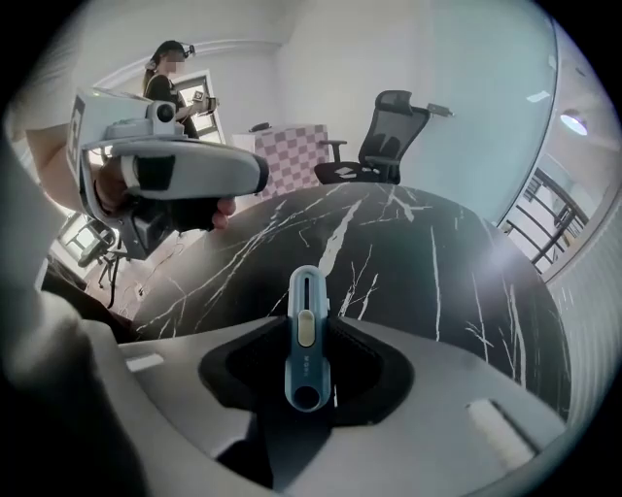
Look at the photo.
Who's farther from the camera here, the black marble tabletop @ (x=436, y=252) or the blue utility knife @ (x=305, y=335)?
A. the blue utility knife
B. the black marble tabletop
B
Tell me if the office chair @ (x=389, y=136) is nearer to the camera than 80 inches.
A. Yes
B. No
A
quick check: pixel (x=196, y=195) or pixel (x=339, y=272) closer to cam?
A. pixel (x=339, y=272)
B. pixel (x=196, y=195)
B
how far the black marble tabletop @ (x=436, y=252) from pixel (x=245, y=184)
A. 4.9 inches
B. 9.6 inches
B
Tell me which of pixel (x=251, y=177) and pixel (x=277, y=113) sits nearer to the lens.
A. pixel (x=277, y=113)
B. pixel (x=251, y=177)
B
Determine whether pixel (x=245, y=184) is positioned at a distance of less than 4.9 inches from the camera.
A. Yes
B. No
A
